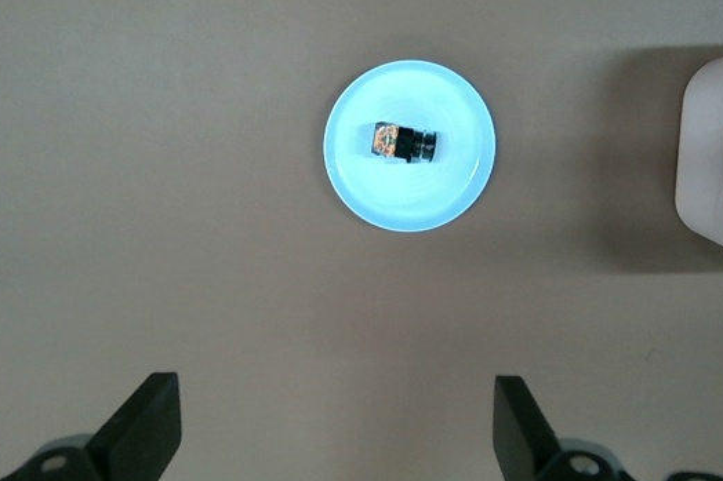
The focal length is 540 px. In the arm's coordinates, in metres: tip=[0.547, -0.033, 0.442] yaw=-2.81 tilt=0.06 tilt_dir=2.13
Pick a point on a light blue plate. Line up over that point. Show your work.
Light blue plate: at (400, 196)
Where the gripper would land: (356, 203)
Offset right in the image ~ 0.050 m
Offset up in the image ~ 0.006 m
Image right, in the arm's axes = (cos(yaw), sin(yaw)) = (cos(-2.81), sin(-2.81)) = (-0.946, -0.326)
Image up, in the arm's axes = (-sin(yaw), cos(yaw)) = (0.326, -0.946)
Move = offset right * image right + offset up * image up = 0.050 * (-0.946, -0.326) + 0.006 * (0.326, -0.946) = (-0.045, -0.022) m
Goal = tip + move = (0.547, -0.033) + (-0.045, -0.022) = (0.502, -0.055) m
Distance to move = sqrt((-0.045)**2 + (-0.022)**2) = 0.050 m
Lined up already (within 0.02 m)? 0.050 >= 0.02, so no
